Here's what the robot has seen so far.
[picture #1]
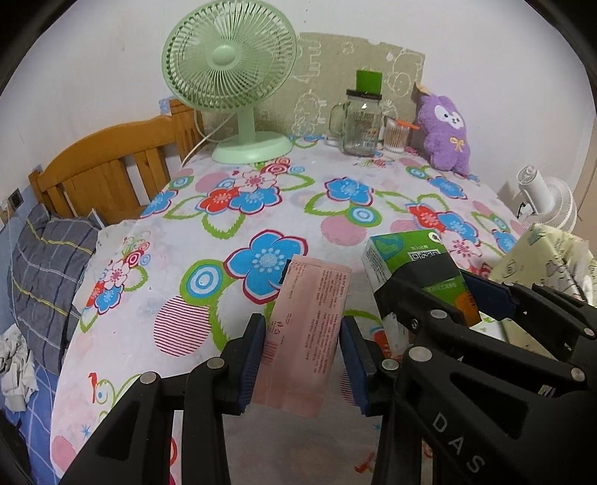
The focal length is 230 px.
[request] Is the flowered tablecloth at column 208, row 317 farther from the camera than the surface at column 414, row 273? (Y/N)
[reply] Y
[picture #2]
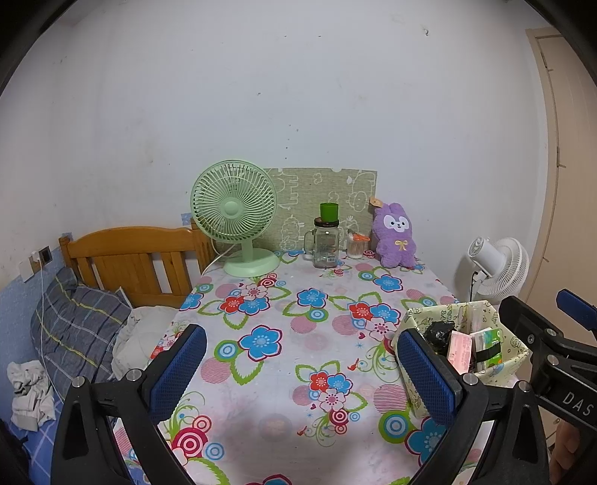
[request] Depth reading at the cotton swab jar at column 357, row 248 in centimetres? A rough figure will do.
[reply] Judging by eye, the cotton swab jar at column 357, row 248 is 73 cm from the camera.
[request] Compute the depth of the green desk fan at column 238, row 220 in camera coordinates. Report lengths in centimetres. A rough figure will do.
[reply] From the viewpoint of this photo, the green desk fan at column 238, row 220 is 54 cm away.
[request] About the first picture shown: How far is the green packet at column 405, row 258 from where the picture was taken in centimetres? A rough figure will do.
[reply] The camera depth at the green packet at column 405, row 258 is 12 cm.
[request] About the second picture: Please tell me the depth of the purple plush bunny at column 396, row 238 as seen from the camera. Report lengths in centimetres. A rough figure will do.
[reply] From where the picture was taken, the purple plush bunny at column 396, row 238 is about 67 cm away.
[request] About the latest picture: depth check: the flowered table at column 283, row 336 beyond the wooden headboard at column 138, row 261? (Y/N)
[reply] N
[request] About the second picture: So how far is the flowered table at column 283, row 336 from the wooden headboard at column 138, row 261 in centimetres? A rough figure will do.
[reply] Straight-line distance, the flowered table at column 283, row 336 to the wooden headboard at column 138, row 261: 74 cm.
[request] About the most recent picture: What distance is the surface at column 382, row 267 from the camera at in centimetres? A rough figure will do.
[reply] The distance from the camera to the surface at column 382, row 267 is 68 cm.
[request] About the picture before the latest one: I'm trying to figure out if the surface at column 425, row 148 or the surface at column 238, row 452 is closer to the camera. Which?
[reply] Looking at the surface at column 425, row 148 and the surface at column 238, row 452, what sits nearer the lens is the surface at column 238, row 452.
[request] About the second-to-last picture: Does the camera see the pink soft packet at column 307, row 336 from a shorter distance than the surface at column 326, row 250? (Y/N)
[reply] Y
